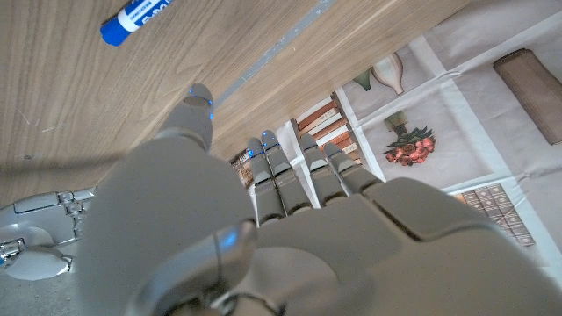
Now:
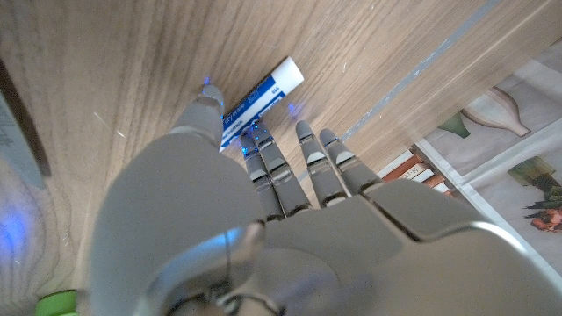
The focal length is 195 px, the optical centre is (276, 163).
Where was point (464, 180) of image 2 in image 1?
[358, 124]
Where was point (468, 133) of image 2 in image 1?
[370, 88]
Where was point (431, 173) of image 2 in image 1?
[340, 116]
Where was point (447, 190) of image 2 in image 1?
[347, 130]
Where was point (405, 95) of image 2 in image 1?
[313, 32]
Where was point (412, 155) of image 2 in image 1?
[331, 100]
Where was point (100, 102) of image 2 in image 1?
out of view
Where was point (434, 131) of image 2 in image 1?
[349, 82]
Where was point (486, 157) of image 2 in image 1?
[375, 108]
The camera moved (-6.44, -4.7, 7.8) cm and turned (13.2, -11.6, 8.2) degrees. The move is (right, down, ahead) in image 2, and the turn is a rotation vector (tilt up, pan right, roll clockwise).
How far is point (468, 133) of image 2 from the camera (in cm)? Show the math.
Match in image 1: (370, 88)
Lens distortion: small, but non-square pixels can throw off triangulation
Estimated depth ~ 37.3 cm
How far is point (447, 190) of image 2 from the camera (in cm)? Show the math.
Match in image 1: (347, 130)
Lens distortion: small
With the camera's turn undone = (347, 130) rotated by (-13.2, 11.6, -8.2) degrees = (391, 161)
Disparity in x = 391 - 447 = -56 px
Pixels from centre = 391 - 276 = 115 px
Depth = (focal length * move right - pixels from centre * move ahead) / disparity = (195 * (-6.44) - 115 * 7.8) / (-56) = (-1255.8 - 897) / (-56) = -2152.8 / (-56) = 38.4 cm
